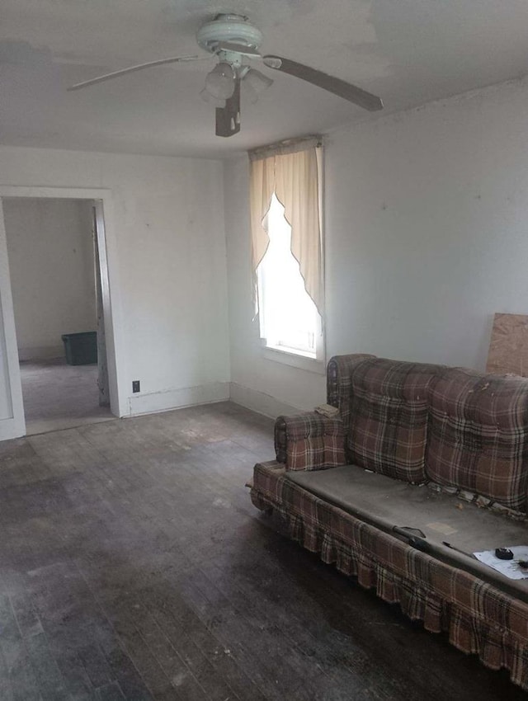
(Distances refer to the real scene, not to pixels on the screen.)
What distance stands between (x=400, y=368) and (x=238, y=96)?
1.61 m

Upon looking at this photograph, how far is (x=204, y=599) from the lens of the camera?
2.54 metres

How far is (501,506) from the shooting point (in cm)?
247

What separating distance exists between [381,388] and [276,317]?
2.27 meters

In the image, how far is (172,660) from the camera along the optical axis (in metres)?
2.17

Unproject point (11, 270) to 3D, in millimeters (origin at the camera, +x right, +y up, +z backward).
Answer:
(-3685, 1164, -8250)

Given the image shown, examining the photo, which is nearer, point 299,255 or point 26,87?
point 26,87

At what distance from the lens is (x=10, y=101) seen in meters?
3.18

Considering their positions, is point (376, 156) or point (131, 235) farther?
point (131, 235)

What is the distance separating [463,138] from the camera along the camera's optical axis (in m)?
3.27

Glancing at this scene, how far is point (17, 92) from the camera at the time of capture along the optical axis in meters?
2.98

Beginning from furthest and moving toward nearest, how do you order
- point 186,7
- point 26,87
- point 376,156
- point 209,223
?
point 209,223
point 376,156
point 26,87
point 186,7

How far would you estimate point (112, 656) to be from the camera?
220 cm

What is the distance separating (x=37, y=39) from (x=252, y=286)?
3171mm

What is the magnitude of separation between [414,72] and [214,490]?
270 centimetres

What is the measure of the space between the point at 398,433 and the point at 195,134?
269 centimetres

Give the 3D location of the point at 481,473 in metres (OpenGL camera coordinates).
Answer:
(0.97, -0.55, -2.53)

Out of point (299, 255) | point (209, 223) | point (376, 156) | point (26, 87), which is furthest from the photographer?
point (209, 223)

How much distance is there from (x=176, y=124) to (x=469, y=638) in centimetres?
342

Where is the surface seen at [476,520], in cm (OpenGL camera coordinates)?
(91, -73, -241)

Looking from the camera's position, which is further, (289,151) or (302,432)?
(289,151)

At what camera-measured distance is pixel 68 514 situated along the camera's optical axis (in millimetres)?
3432

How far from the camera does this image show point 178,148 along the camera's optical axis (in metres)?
4.84
